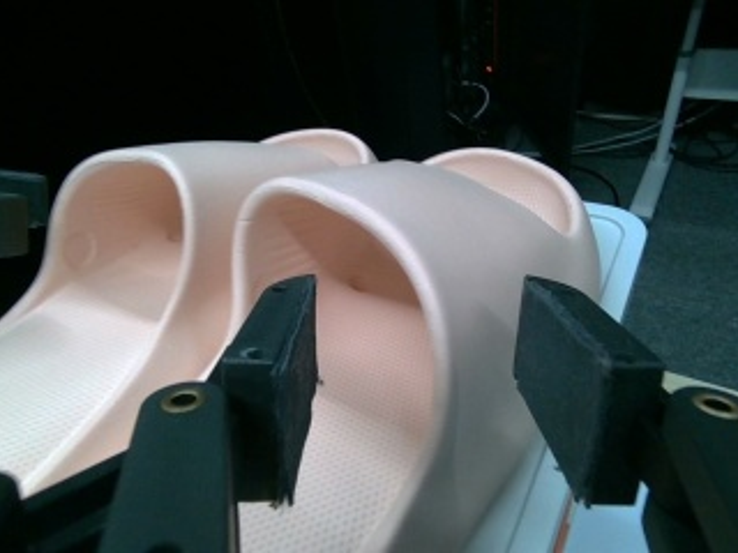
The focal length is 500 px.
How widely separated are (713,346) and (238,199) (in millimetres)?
1328

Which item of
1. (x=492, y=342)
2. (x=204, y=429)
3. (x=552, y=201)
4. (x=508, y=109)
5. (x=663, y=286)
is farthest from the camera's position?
(x=508, y=109)

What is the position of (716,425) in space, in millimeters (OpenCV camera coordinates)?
(43, 18, 61)

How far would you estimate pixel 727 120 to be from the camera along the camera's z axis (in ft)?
6.003

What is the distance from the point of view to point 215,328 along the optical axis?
180mm

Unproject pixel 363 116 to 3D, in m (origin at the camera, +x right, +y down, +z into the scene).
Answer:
(-0.019, -0.532, 1.660)

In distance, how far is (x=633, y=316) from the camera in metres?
1.271

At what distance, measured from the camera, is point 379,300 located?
0.195 m

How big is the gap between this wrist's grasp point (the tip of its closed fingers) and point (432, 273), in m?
0.011

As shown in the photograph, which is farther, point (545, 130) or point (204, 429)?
point (545, 130)

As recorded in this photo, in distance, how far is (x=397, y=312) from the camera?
18.8cm

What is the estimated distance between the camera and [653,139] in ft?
6.114

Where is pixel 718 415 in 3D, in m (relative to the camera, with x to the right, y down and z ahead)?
(0.044, 0.018, 0.063)

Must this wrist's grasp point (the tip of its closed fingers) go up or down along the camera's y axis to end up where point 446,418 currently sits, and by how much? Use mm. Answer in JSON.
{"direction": "down", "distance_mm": 25}

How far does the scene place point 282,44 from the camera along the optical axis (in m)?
1.434

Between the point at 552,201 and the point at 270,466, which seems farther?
the point at 552,201

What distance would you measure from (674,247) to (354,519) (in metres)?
1.587

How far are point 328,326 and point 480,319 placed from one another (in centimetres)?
7.0

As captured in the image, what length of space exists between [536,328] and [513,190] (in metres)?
0.134

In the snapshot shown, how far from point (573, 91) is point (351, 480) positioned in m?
1.487

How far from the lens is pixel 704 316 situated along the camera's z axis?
4.054ft

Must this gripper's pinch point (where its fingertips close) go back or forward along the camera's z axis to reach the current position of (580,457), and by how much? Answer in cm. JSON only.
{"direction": "back", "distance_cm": 3.7}

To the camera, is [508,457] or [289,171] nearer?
[508,457]

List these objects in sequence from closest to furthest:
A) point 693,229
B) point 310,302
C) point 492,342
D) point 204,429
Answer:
point 204,429 → point 310,302 → point 492,342 → point 693,229

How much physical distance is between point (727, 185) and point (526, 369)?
75.31 inches

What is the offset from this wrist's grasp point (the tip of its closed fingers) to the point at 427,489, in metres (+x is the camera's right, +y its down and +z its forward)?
(0.005, 0.042, 0.005)

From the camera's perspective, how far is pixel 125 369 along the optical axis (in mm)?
175
